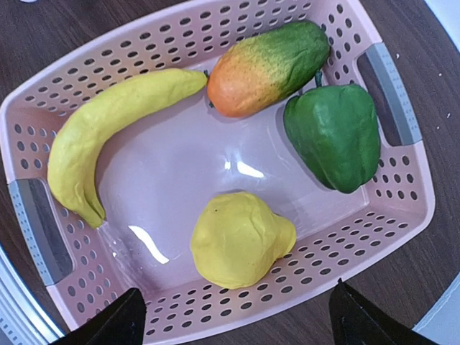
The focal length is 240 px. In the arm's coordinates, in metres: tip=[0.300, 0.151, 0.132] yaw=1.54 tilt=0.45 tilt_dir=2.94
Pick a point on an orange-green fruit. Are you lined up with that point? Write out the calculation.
Orange-green fruit: at (264, 68)
Spot straight below the gripper: (229, 257)
Gap right in the image ≈ 0.027 m
Gap up in the image ≈ 0.130 m
Image right, in the arm's axes = (cos(yaw), sin(yaw)) = (cos(1.54), sin(1.54)) = (0.031, 1.000)
Image up, in the arm's axes = (-sin(yaw), cos(yaw)) = (-1.000, 0.031)
Move = gap right × image right + gap up × image up = 0.027 × (0.031, 1.000) + 0.130 × (-1.000, 0.031) = (-0.129, 0.031) m
Goal = tip + move = (0.300, 0.151) + (-0.129, 0.031) = (0.171, 0.182) m
Length of the move = √((-0.129)² + 0.031²) = 0.133 m
Lined up (within 0.02 m)? 0.133 ≥ 0.02, so no
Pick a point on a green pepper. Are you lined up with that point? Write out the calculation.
Green pepper: at (331, 127)
Spot straight below the gripper: (229, 257)
Gap right in the image ≈ 0.069 m
Gap up in the image ≈ 0.084 m
Image right, in the arm's axes = (cos(yaw), sin(yaw)) = (cos(1.54), sin(1.54)) = (0.031, 1.000)
Image up, in the arm's axes = (-sin(yaw), cos(yaw)) = (-1.000, 0.031)
Move = gap right × image right + gap up × image up = 0.069 × (0.031, 1.000) + 0.084 × (-1.000, 0.031) = (-0.082, 0.072) m
Goal = tip + move = (0.300, 0.151) + (-0.082, 0.072) = (0.218, 0.223) m
Length of the move = √((-0.082)² + 0.072²) = 0.109 m
Lined up (within 0.02 m)? 0.109 ≥ 0.02, so no
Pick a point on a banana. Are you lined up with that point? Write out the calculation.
Banana: at (146, 93)
Spot straight below the gripper: (229, 257)
Gap right in the image ≈ -0.054 m
Gap up in the image ≈ 0.109 m
Image right, in the arm's axes = (cos(yaw), sin(yaw)) = (cos(1.54), sin(1.54)) = (0.031, 1.000)
Image up, in the arm's axes = (-sin(yaw), cos(yaw)) = (-1.000, 0.031)
Move = gap right × image right + gap up × image up = -0.054 × (0.031, 1.000) + 0.109 × (-1.000, 0.031) = (-0.111, -0.051) m
Goal = tip + move = (0.300, 0.151) + (-0.111, -0.051) = (0.189, 0.100) m
Length of the move = √((-0.111)² + (-0.051)²) = 0.122 m
Lined up (within 0.02 m)? 0.122 ≥ 0.02, so no
